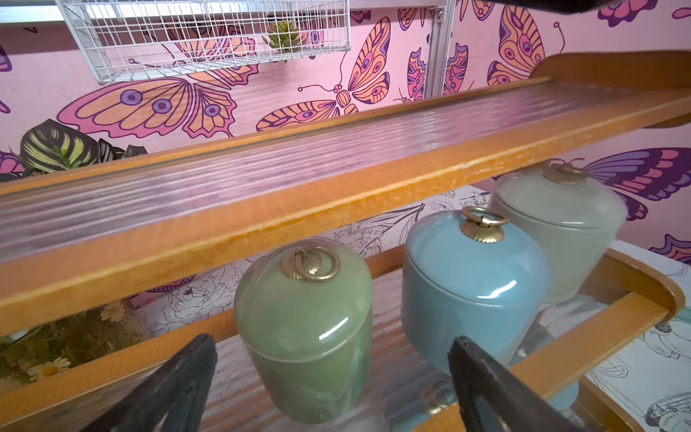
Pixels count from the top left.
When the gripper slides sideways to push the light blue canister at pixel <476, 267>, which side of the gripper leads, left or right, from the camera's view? right
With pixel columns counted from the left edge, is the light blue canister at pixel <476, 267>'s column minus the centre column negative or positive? positive
